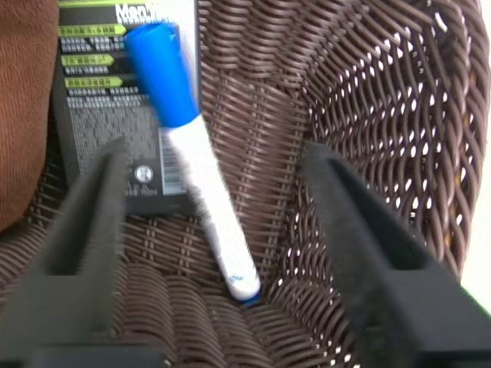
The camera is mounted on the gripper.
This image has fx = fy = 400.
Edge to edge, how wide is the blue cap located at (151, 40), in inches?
Approximately 0.7 inches.
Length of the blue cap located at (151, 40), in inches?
Approximately 1.7 inches.
